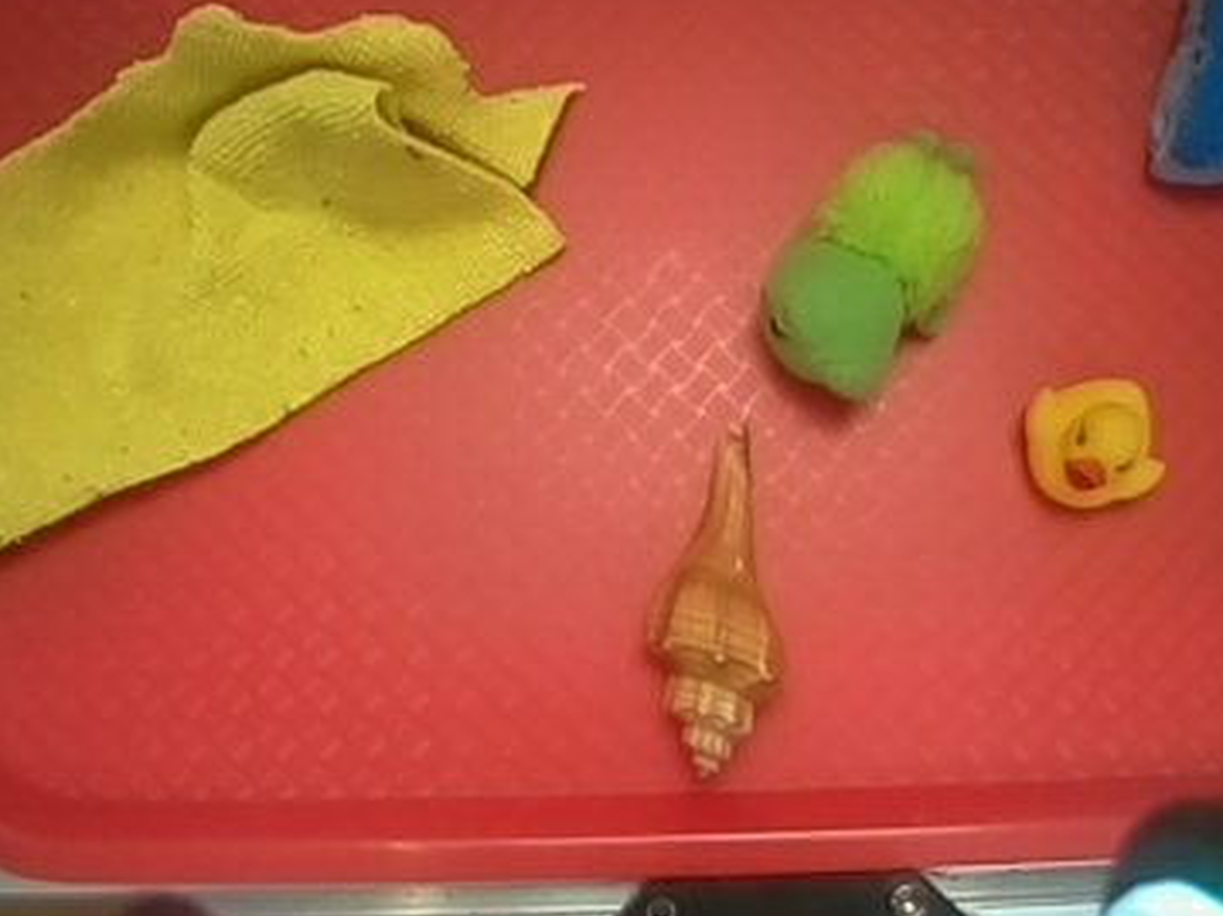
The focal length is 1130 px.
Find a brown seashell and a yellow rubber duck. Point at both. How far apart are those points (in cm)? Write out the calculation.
Brown seashell: pixel (713, 618), depth: about 26.0 cm
Yellow rubber duck: pixel (1095, 451), depth: about 27.0 cm
Difference in the image plane: about 10.1 cm
Depth difference = 27.0 - 26.0 = 1.0 cm
Straight-line distance = sqrt(difference in the image plane^2 + depth difference^2) = sqrt(10.1^2 + 1.0^2) = 10.1 cm
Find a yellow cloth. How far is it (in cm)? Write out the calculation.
Pixel: (182, 263)
Opposite edges: (84, 107), (274, 426)
Size in pixels = sqrt((274 - 84)^2 + (426 - 107)^2) = 371 px
True size: about 8.9 cm
Distance from the camera = focal length * true size / size in pixels = 1130 * 8.9 / 371 = 27.1 cm
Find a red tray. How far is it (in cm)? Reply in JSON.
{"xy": [417, 658], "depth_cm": 28.3}
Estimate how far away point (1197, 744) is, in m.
0.284
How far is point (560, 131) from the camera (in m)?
0.292
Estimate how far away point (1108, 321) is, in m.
0.290
